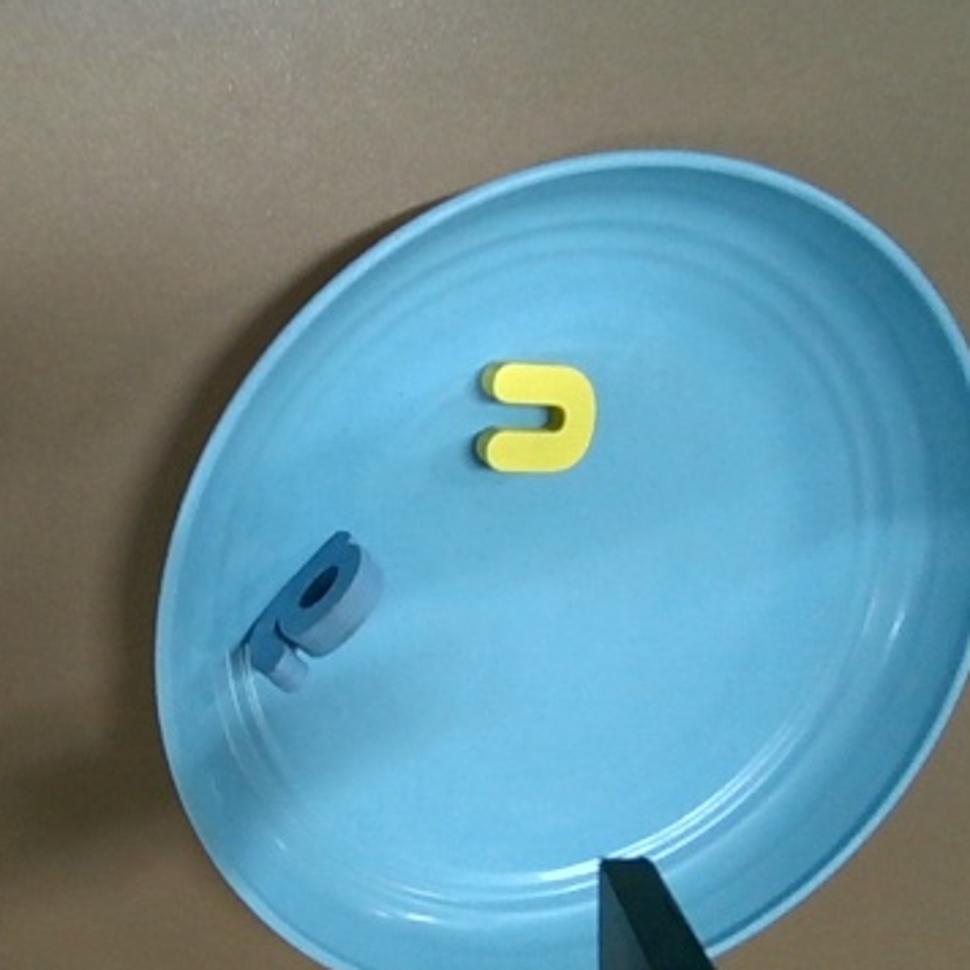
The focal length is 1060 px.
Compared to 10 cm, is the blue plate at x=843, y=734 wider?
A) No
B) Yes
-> B
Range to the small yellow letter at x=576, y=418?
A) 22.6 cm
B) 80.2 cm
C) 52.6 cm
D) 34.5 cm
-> A
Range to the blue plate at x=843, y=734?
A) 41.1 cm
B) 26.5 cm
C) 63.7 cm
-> B
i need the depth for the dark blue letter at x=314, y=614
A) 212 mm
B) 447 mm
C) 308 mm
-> A
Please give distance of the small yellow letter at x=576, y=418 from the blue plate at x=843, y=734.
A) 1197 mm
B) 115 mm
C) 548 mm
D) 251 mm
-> B
